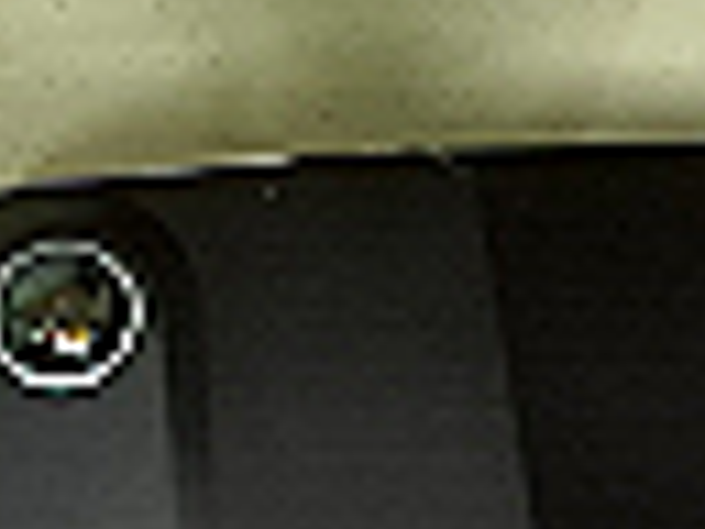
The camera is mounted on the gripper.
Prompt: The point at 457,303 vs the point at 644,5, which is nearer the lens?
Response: the point at 457,303

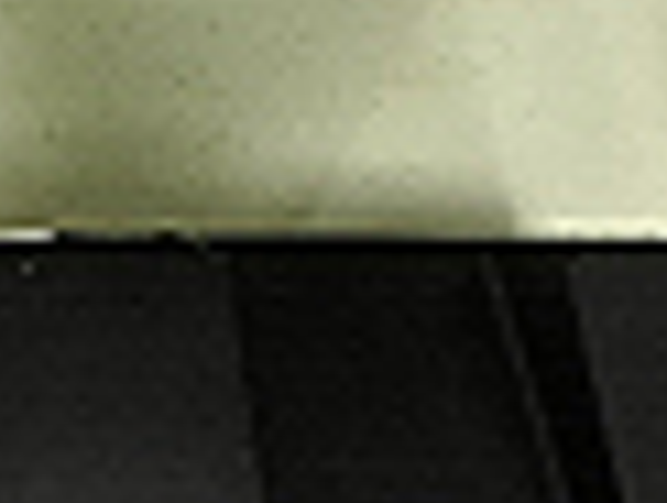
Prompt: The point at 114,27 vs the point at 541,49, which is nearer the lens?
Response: the point at 114,27

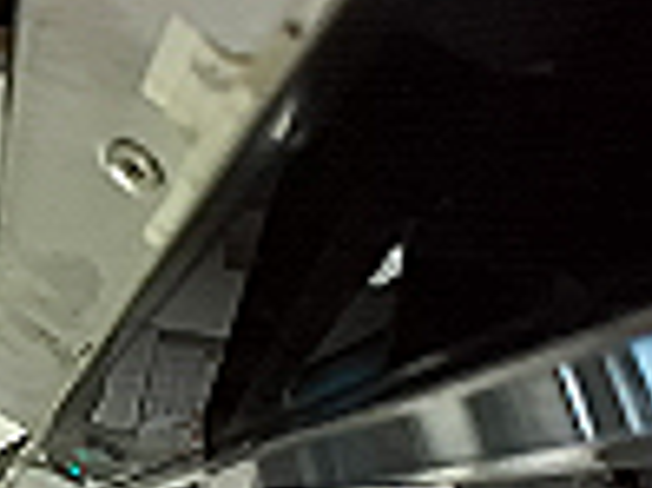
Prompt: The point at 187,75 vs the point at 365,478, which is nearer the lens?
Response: the point at 187,75

